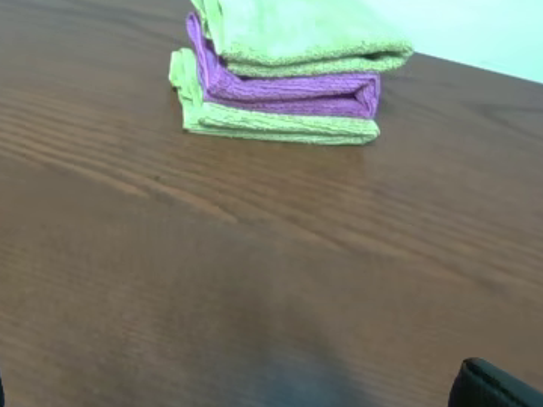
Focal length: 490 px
* **more remote of the point at 110,324 and the cloth at 287,18:** the cloth at 287,18
* **more remote of the point at 472,30 and the point at 251,228:** the point at 472,30
* **more remote of the point at 534,50 and the point at 252,339:** the point at 534,50
* **more remote of the point at 447,353 and the point at 65,333:** the point at 447,353
* **Euclidean distance the cloth at 287,18 to the point at 472,30:** 12.4 inches
* **true distance the point at 65,333 to the point at 252,339:** 3.9 inches
